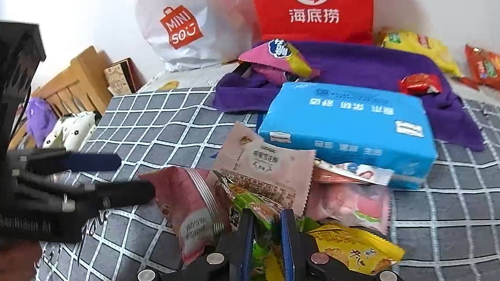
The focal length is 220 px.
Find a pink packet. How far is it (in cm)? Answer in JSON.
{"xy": [273, 172], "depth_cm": 16.1}
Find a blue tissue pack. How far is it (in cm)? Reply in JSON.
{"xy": [380, 128], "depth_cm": 16.6}
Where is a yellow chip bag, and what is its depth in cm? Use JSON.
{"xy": [366, 253], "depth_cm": 13.3}
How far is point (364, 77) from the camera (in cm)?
32.6
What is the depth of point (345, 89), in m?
0.208
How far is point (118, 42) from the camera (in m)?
0.625
